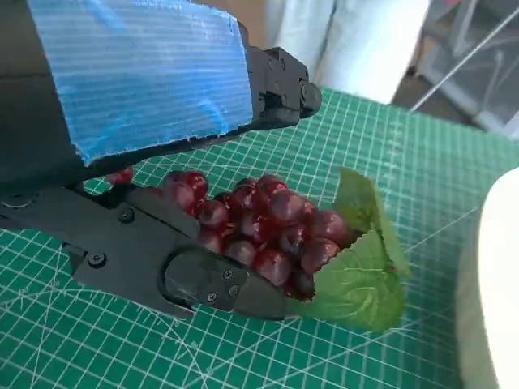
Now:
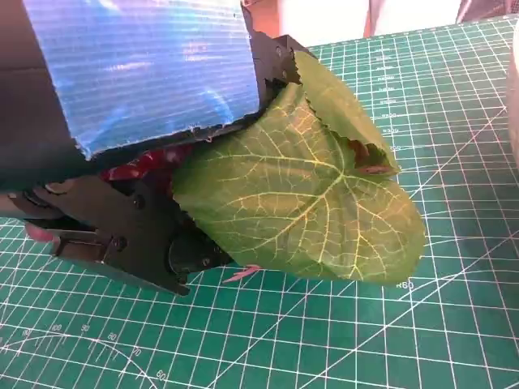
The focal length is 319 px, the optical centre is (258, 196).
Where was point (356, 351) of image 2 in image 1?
[327, 361]
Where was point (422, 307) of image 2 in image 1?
[374, 345]
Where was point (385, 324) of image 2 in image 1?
[349, 349]
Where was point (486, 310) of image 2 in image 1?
[407, 355]
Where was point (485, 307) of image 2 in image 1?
[407, 353]
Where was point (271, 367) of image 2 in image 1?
[272, 358]
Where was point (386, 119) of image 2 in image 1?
[385, 192]
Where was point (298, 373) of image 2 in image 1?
[289, 366]
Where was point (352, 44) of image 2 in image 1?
[376, 104]
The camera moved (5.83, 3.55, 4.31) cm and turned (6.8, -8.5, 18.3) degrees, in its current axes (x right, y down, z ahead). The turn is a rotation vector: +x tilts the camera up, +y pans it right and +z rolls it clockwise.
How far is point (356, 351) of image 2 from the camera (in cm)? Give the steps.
In image 1: (327, 361)
Lens distortion: small
Without the rotation = (327, 361) rotated by (-6.8, 8.5, -18.3) degrees = (447, 381)
Shift in x = 447 - 356 = 91 px
Pixels from centre = 447 - 258 = 189 px
Depth = (focal length * move right - pixels from centre * move ahead) / shift = (319 * 5.83 - 189 * 4.31) / 91 = (1859.77 - 814.59) / 91 = 1045.18 / 91 = 11.5 cm
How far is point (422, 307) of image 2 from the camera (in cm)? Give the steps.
In image 1: (374, 345)
Lens distortion: small
Without the rotation = (374, 345) rotated by (-6.8, 8.5, -18.3) degrees = (495, 348)
Shift in x = 495 - 422 = 73 px
Pixels from centre = 495 - 258 = 237 px
Depth = (focal length * move right - pixels from centre * move ahead) / shift = (319 * 5.83 - 237 * 4.31) / 73 = (1859.77 - 1021.47) / 73 = 838.3 / 73 = 11.5 cm
